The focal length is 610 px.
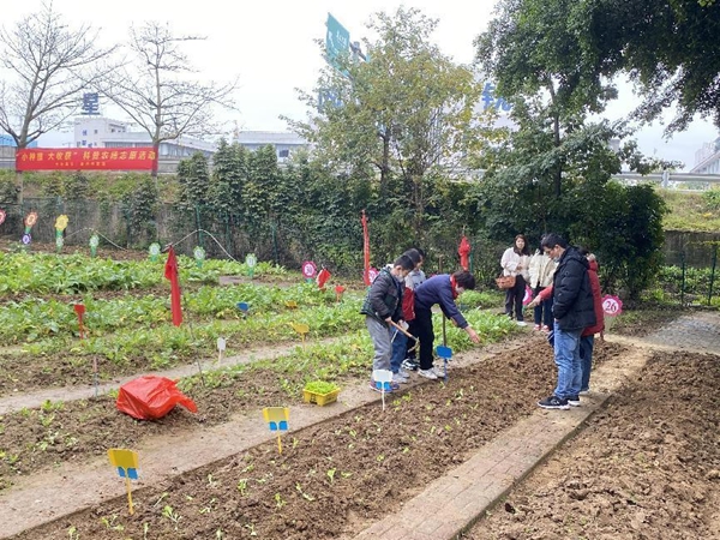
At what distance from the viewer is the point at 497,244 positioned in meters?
14.8

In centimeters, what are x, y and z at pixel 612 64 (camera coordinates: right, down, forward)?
(410, -334, 991)

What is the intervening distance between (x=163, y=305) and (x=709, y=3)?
8594mm

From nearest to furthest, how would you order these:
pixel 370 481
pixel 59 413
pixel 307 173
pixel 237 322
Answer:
pixel 370 481 < pixel 59 413 < pixel 237 322 < pixel 307 173

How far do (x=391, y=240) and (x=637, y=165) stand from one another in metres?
6.37

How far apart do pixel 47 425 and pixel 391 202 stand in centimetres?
1303

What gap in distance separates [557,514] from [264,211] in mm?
16611

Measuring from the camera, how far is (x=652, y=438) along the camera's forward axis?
16.5ft

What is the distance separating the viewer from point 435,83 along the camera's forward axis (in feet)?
49.5

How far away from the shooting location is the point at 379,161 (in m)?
16.6

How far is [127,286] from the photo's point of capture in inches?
470

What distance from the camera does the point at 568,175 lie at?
13938 mm

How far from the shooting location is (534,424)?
5.50 meters

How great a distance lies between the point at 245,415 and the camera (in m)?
5.33

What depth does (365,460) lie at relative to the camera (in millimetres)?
4348

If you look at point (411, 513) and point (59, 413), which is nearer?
point (411, 513)

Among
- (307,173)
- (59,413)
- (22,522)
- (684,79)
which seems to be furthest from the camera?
(307,173)

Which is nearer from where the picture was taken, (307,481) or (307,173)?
(307,481)

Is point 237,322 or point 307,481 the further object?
point 237,322

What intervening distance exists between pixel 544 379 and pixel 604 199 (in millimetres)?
7656

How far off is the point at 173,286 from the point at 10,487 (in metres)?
2.66

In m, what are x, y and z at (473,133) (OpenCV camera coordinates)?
(2.84, -3.41, 15.30)

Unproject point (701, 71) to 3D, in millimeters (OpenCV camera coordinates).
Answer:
(5621, -3270, 10055)
